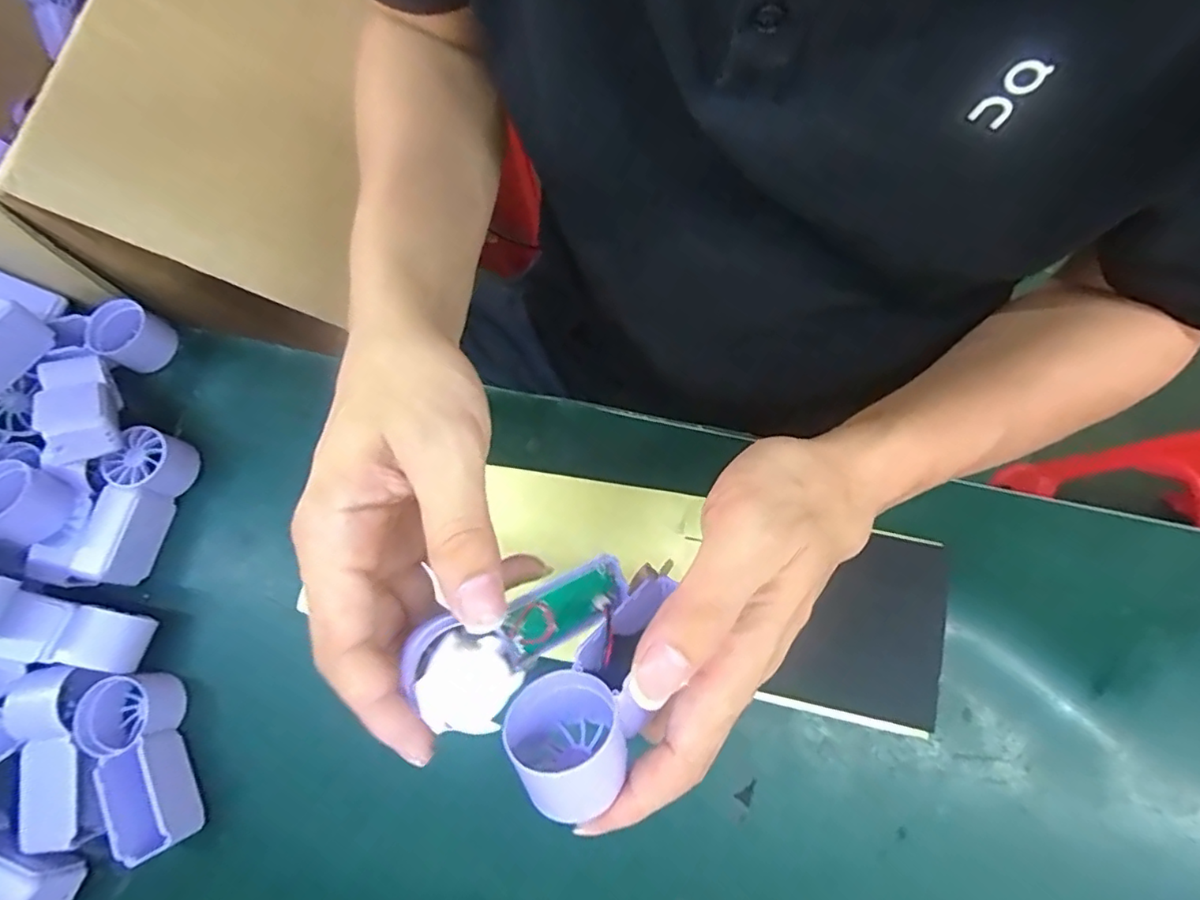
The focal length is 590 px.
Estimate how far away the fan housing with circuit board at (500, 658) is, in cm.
21.9
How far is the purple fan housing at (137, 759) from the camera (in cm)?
31.5
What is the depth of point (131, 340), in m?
0.37
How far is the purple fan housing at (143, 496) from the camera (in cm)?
35.5
